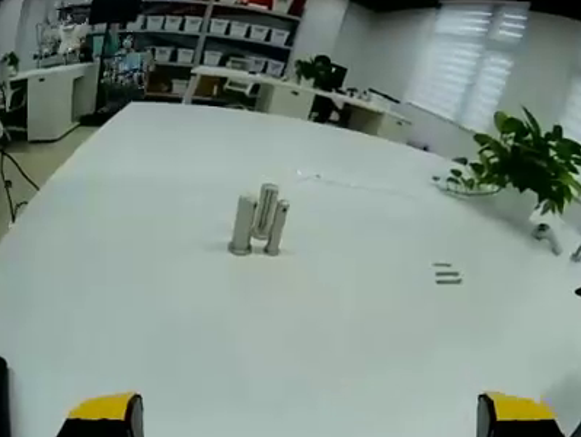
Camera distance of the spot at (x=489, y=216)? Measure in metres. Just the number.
0.76
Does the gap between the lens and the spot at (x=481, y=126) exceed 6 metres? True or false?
false
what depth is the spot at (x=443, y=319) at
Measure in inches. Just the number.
12
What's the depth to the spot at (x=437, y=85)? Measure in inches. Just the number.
131
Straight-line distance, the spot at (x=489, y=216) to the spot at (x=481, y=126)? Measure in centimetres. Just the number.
258
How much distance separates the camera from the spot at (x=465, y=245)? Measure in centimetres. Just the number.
51
